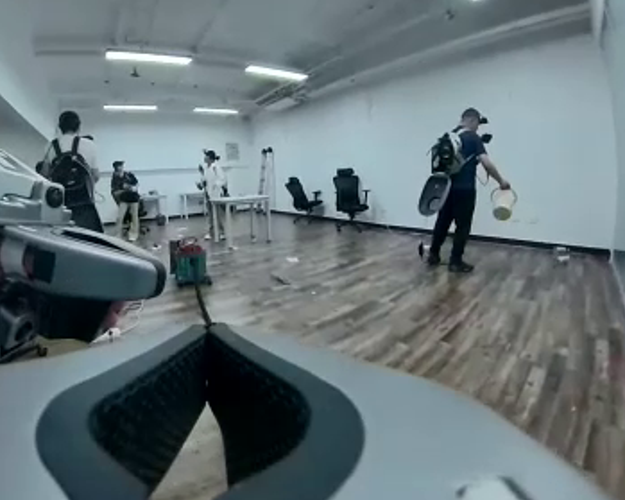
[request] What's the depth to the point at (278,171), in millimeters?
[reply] 6968
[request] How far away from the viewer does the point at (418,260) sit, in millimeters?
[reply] 3427
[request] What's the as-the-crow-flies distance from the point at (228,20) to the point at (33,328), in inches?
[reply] 185.9
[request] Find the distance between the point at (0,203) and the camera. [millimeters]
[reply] 93
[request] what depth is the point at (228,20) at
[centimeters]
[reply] 312.0
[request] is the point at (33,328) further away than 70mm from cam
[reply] Yes
